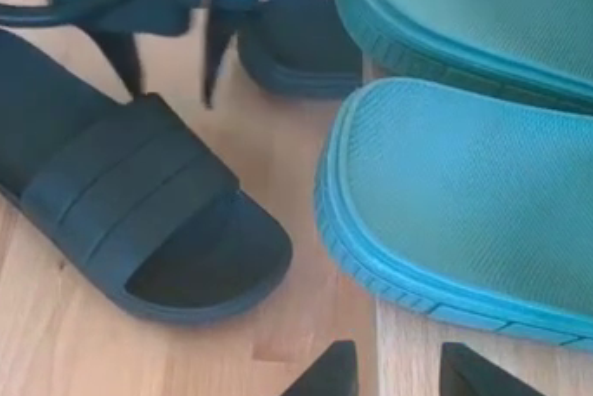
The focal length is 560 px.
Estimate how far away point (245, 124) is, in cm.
38.9
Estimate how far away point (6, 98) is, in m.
0.33
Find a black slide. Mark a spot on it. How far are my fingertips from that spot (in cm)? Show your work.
Where the fingertips would meet: pixel (408, 375), depth ≈ 10.9 cm
Black slide: pixel (99, 164), depth ≈ 28.9 cm
Forward = object depth - fingertip depth = 28.9 - 10.9 = 18.0 cm
Right of the fingertips ≈ -14.2 cm
Down from the fingertips ≈ -7.8 cm
Distance = √(forward² + right² + down²) = √(18.0² + (-14.2)² + (-7.8)²) = 24.2 cm
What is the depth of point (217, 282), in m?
0.31
